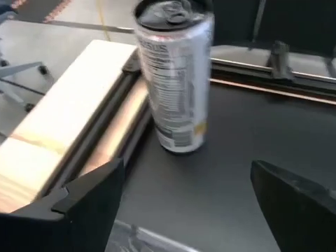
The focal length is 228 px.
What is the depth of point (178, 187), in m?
0.242
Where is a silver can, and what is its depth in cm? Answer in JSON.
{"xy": [173, 73], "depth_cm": 16.8}
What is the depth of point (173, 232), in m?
0.217
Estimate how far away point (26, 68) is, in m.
1.686
